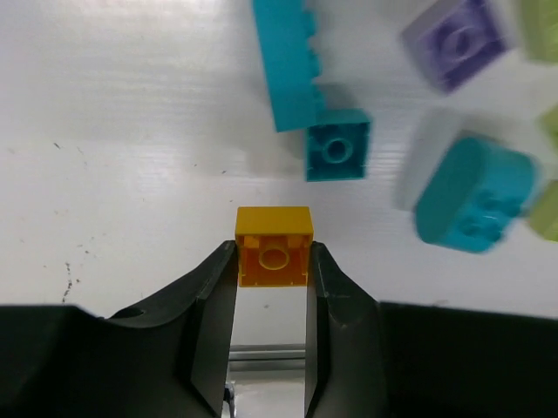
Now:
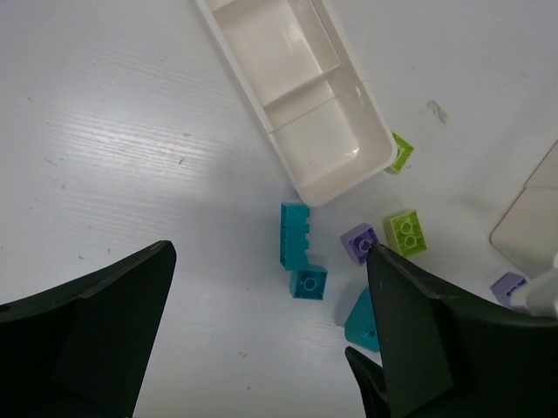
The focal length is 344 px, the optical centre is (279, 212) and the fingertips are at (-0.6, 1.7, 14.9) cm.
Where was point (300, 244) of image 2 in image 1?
[299, 65]
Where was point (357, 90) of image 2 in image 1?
out of view
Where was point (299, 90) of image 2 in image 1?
out of view
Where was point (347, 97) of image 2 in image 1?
out of view
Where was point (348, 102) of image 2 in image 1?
out of view
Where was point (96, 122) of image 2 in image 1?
out of view
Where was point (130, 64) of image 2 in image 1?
out of view
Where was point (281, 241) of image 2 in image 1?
[263, 64]
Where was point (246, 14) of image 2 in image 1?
out of view
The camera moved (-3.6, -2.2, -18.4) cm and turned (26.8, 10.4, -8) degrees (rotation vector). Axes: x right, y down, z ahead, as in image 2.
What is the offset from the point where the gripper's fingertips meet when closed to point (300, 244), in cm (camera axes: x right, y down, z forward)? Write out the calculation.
Match in image 1: (299, 65)
Lens distortion: small
Corrected for the turn = (299, 65) rotated by (-26.8, -10.4, 8) degrees = (244, 233)
Shift in x = 244 − 300 = -56 px
Pixels from centre = 244 − 279 = -35 px
Depth = (focal length × move right − pixels from centre × move ahead) ÷ shift = (344 × (-3.6) − (-35) × (-18.4)) ÷ (-56) = (-1238.4 − 644) ÷ (-56) = -1882.4 ÷ (-56) = 33.6 cm
Right of the camera = (x − centre x) × depth ÷ focal length = (300 − 279) × 33.6 ÷ 344 = 2.1 cm
Down from the camera = (y − centre y) × depth ÷ focal length = (244 − 212) × 33.6 ÷ 344 = 3.1 cm
From the fingertips = (right, down, depth) − fingertips = (2.1, 3.1, 33.6) − (-0.6, 1.7, 14.9) = (2.7, 1.4, 18.7) cm
Would closing now pinch that exact spot? no
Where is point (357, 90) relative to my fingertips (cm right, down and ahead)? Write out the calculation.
Match in image 1: out of view, so can't triangulate
Depth ≈ 30.2 cm
Right of the camera ≈ 7.0 cm
Down from the camera ≈ -10.8 cm
From the fingertips = (right, down, depth) − fingertips = (7.0, -10.8, 30.2) − (-0.6, 1.7, 14.9) = (7.6, -12.5, 15.3) cm
Would closing now pinch that exact spot? no
